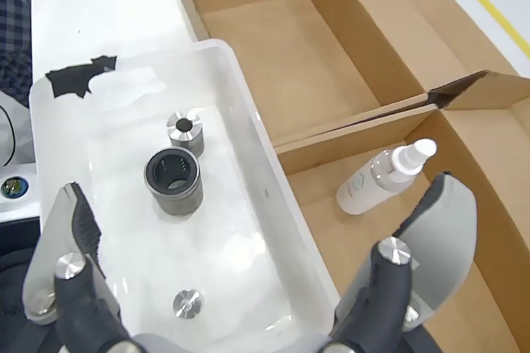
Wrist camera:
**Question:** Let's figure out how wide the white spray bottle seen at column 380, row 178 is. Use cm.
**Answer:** 4.0 centimeters

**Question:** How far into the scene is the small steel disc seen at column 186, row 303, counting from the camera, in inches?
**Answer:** 10.0 inches

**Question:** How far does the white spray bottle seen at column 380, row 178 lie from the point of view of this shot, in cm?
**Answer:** 25.1 centimeters

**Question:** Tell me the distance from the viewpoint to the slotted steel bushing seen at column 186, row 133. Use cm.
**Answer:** 30.9 centimeters

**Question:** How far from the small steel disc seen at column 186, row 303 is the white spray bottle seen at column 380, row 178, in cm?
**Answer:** 20.1 centimeters

